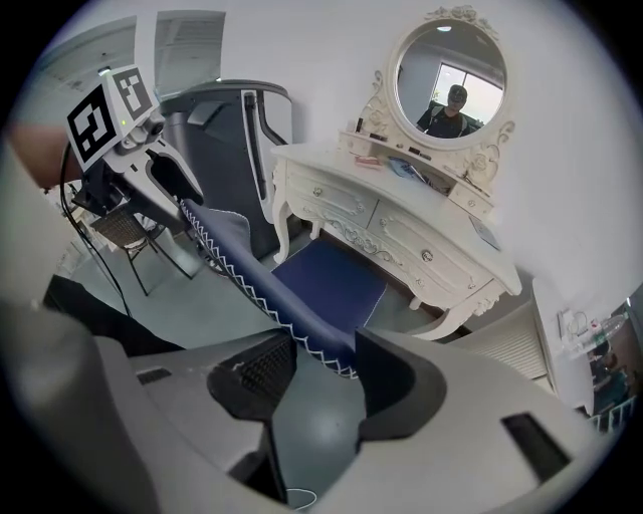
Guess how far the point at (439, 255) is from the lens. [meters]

0.35

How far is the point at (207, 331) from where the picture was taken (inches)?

28

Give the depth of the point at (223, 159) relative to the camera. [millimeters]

534

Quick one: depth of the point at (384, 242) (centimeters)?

47

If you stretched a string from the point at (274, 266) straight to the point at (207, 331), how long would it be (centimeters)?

61

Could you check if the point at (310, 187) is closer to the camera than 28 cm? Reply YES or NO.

NO.

